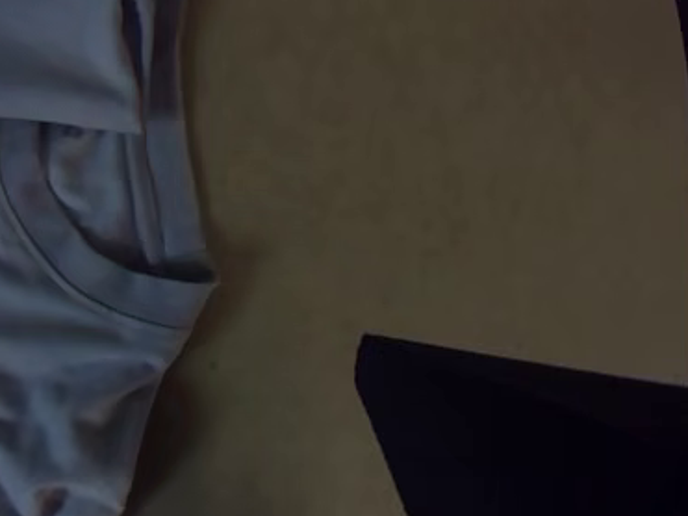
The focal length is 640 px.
Point <17, 427> — depth in centimeters? About 24.3cm.
How much farther into the scene does point <622, 106> lie than the collar at pixel <84, 266> in centimeters? About 7.6cm.
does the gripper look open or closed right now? it looks open, though only dark parts at the right edge are in view.
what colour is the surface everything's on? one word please brown
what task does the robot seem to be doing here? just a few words handling or folding clothing
Measure the straight-line distance from the collar at pixel <84, 266> to point <670, 69>. [centimeters] About 34.2cm.
Tell me the distance from the viewpoint to point <295, 396>. [centimeters] About 28.7cm.
